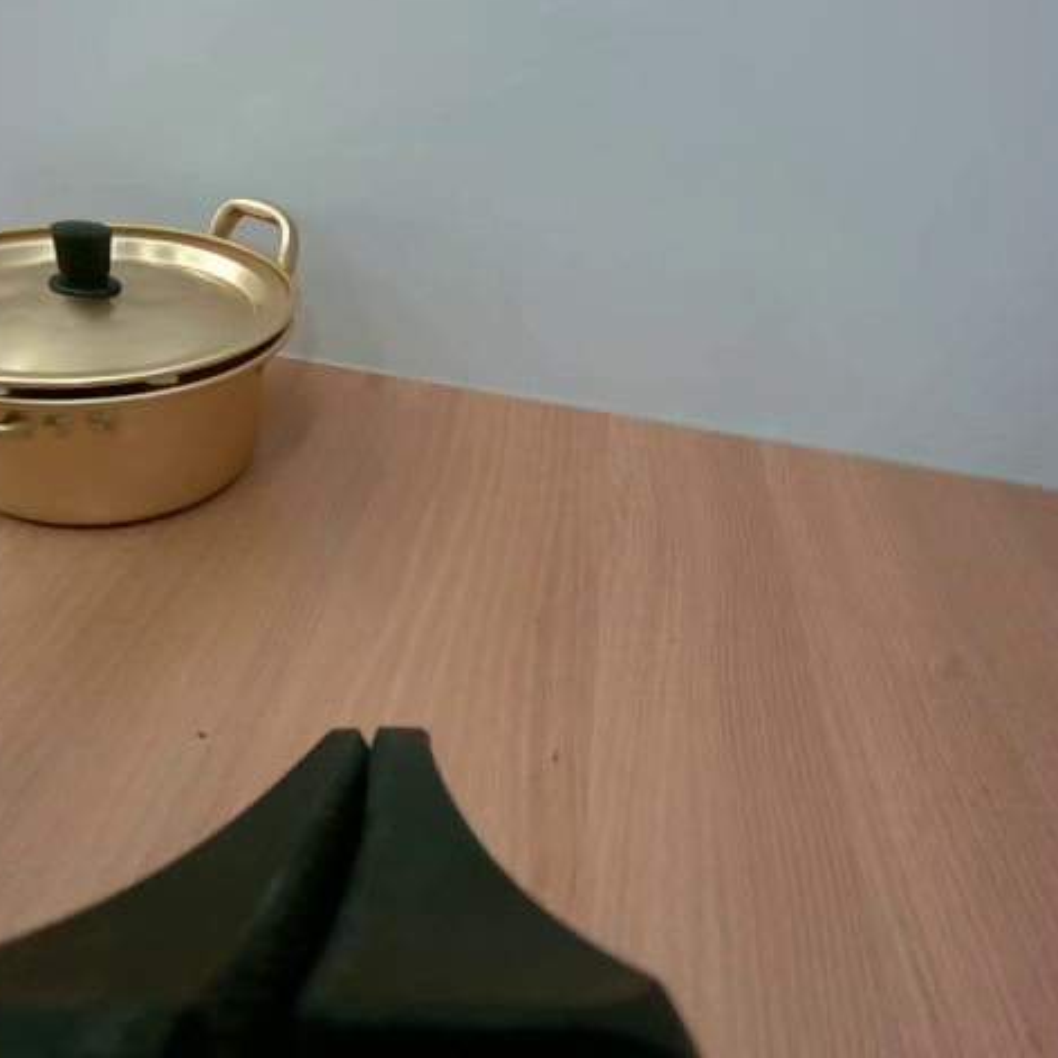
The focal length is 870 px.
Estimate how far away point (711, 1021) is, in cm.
21.7
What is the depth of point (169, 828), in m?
0.243
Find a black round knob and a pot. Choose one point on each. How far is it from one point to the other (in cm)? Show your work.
Black round knob: pixel (81, 240), depth: about 33.7 cm
Pot: pixel (81, 362), depth: about 30.6 cm
Offset in the image plane: about 5.5 cm
Depth offset = 33.7 - 30.6 = 3.1 cm
Distance = sqrt(offset in the image plane^2 + depth offset^2) = sqrt(5.5^2 + 3.1^2) = 6.3 cm
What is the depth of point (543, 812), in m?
0.262
